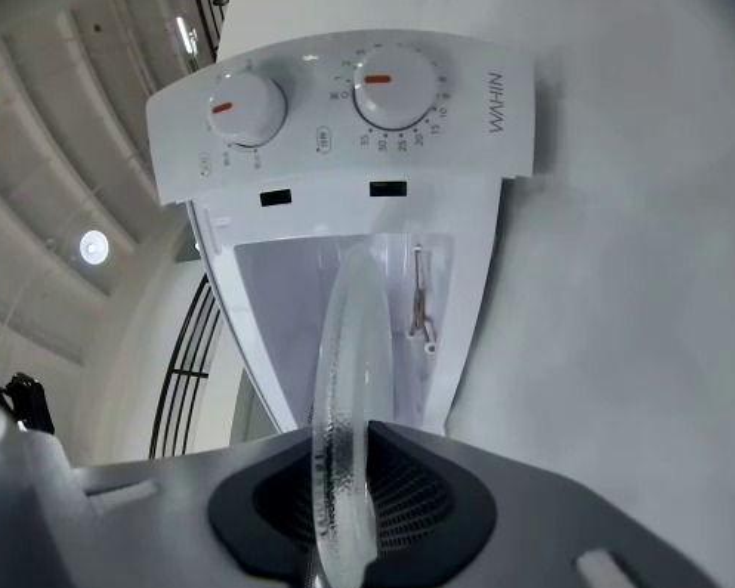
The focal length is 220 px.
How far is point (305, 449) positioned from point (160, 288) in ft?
15.168

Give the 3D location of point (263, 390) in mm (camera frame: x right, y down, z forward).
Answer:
(-125, 114, 237)

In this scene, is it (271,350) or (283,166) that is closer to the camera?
(283,166)

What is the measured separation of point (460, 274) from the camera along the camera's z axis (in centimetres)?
17.1

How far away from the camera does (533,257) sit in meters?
0.145

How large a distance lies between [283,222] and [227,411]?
271.7 cm

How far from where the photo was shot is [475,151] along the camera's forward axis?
0.351 feet

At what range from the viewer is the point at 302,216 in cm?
15.4

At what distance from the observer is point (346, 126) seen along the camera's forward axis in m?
0.104

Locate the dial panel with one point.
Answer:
(348,105)

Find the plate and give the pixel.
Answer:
(345, 378)

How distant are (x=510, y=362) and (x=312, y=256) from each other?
0.364 m

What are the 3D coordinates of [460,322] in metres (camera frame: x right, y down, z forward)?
(0.084, 0.025, 0.190)

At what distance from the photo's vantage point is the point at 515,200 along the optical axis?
160 mm

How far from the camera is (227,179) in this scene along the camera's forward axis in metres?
0.114

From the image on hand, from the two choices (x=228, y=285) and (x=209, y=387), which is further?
(x=209, y=387)

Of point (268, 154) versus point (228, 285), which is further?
point (228, 285)

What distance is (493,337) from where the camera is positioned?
19.8 cm

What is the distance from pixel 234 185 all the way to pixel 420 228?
0.124 metres
